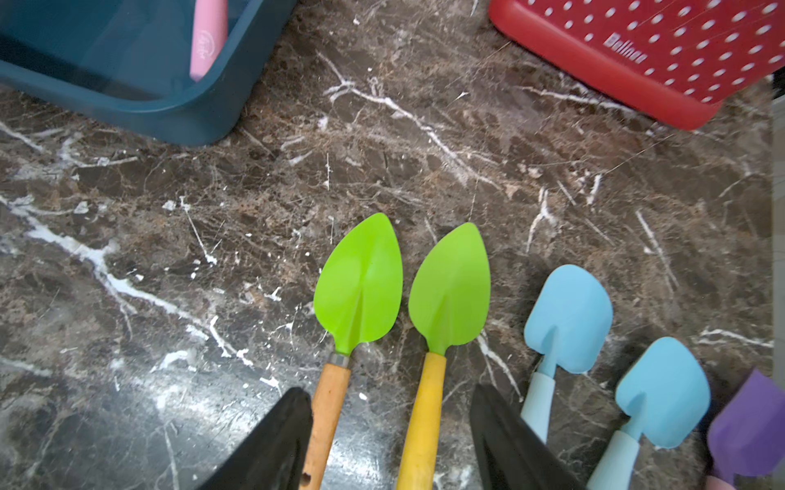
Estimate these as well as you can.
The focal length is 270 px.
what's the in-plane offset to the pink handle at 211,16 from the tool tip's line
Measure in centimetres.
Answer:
Just 15.1 centimeters left and 14.4 centimeters up.
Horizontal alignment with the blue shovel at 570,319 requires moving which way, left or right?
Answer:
The blue shovel at 570,319? right.
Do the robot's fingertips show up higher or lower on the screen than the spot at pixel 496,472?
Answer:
In the 2D image, the robot's fingertips appear higher than the spot at pixel 496,472.
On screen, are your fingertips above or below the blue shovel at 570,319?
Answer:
In the photo, the fingertips are below the blue shovel at 570,319.
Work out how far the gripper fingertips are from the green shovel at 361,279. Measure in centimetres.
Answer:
About 14.6 centimeters straight-line.
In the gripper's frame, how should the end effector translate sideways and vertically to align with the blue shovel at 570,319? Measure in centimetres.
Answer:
Go 16.0 centimeters right and 7.9 centimeters down.
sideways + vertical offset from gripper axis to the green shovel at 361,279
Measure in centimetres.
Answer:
Move 2.7 centimeters left and 4.4 centimeters down.
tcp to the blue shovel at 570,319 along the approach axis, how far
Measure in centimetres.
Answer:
13.2 centimeters from the fingertips.
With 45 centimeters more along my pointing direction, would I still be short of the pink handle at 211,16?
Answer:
Nope
